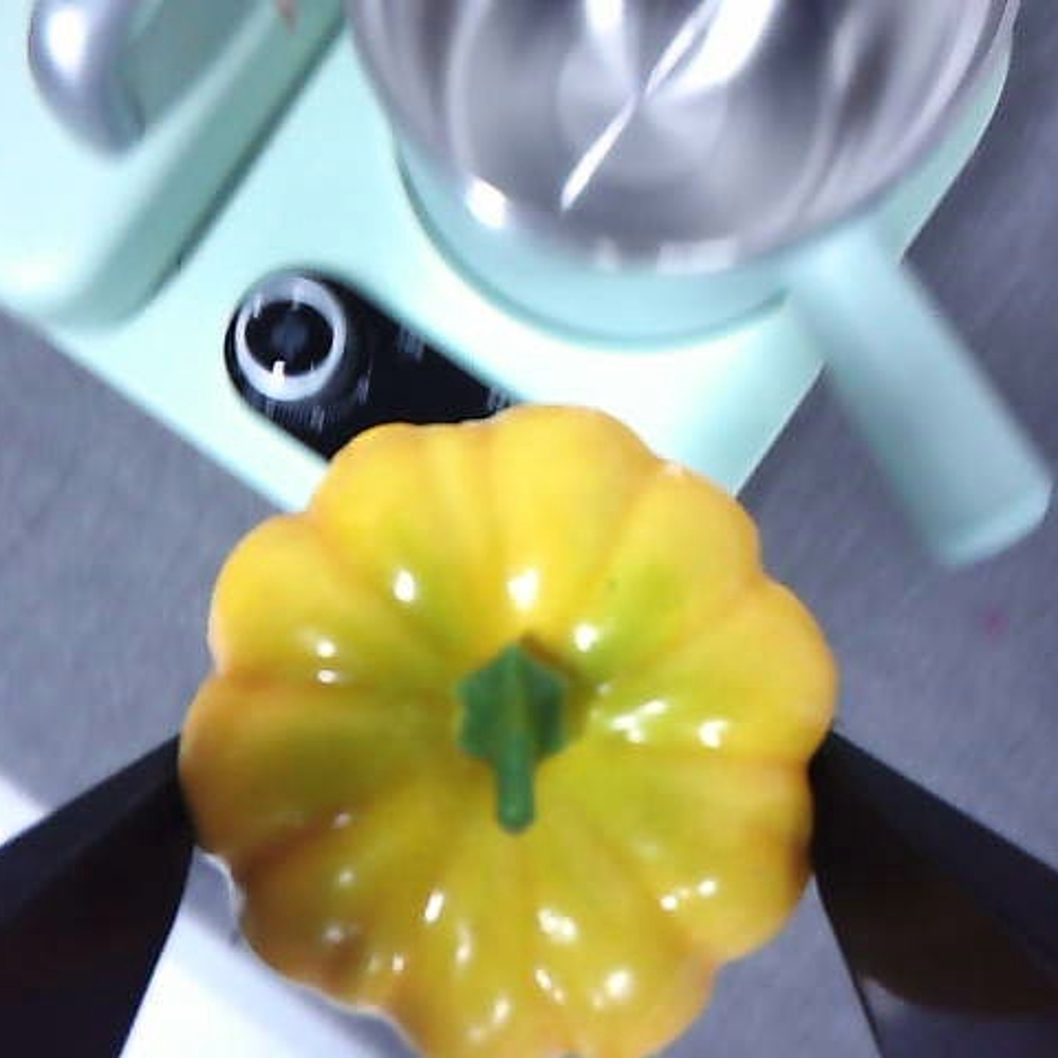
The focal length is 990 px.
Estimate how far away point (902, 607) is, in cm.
35.7
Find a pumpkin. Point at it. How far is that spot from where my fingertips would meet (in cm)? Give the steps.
Where the fingertips would meet: at (506, 764), depth ≈ 12.3 cm
Pumpkin: at (508, 730), depth ≈ 10.0 cm
Forward = object depth - fingertip depth = 10.0 - 12.3 = -2.3 cm
Right of the fingertips ≈ 0.0 cm
Down from the fingertips ≈ -0.9 cm
Total distance = √(forward² + right² + down²) = √((-2.3)² + 0.0² + (-0.9)²) = 2.5 cm
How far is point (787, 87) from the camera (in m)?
0.297
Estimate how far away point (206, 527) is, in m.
0.369
